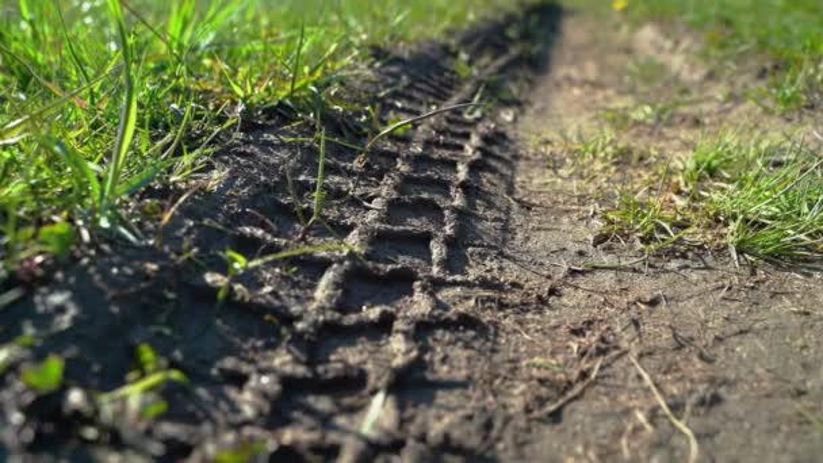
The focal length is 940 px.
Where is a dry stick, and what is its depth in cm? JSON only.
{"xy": [577, 387], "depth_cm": 47.1}
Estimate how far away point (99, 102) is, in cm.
58.3
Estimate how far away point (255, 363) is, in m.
0.457
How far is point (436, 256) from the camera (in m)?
0.561
